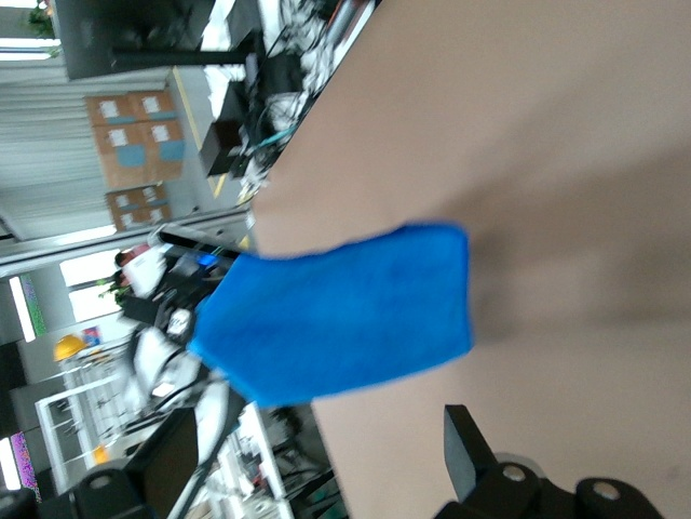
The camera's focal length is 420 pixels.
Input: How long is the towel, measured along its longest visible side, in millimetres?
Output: 236mm
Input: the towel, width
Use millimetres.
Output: 114mm
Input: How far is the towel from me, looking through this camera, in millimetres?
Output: 332mm
